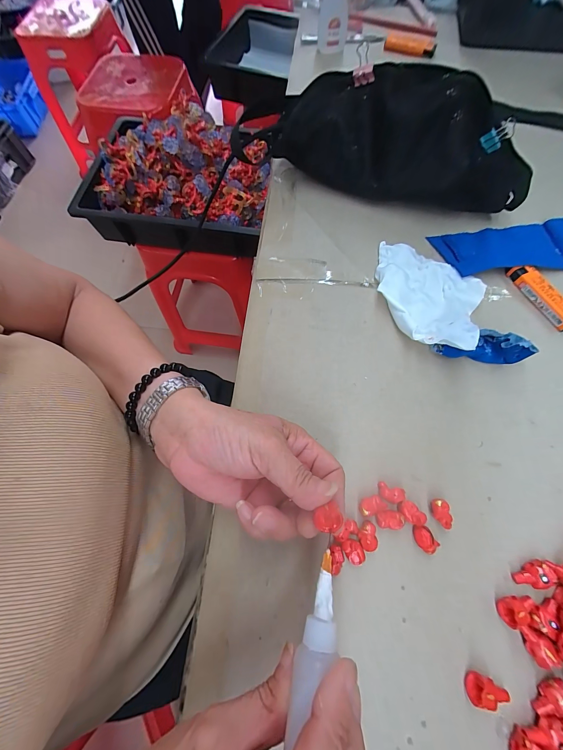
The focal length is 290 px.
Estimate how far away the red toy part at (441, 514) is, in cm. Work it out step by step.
Endpoints: (437, 498), (447, 530)
True size: about 2.7 cm
Apparent size = sqrt((447 - 437)^2 + (530 - 498)^2) = 34 px
Depth = focal length * true size / apparent size = 290 * 2.7 / 34 = 23.0 cm
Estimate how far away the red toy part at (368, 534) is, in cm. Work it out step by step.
Endpoints: (366, 520), (370, 552)
True size: about 2.5 cm
Apparent size = sqrt((370 - 366)^2 + (552 - 520)^2) = 32 px
Depth = focal length * true size / apparent size = 290 * 2.5 / 32 = 22.7 cm
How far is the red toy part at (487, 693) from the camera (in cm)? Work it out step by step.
Endpoints: (466, 671), (509, 703)
True size: about 3.5 cm
Apparent size = sqrt((509 - 466)^2 + (703 - 671)^2) = 54 px
Depth = focal length * true size / apparent size = 290 * 3.5 / 54 = 18.8 cm
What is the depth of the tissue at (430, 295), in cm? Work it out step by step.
Endpoints: (377, 288), (486, 288)
True size: about 10.9 cm
Apparent size = 486 - 377 = 109 px
Depth = focal length * true size / apparent size = 290 * 10.9 / 109 = 29.0 cm
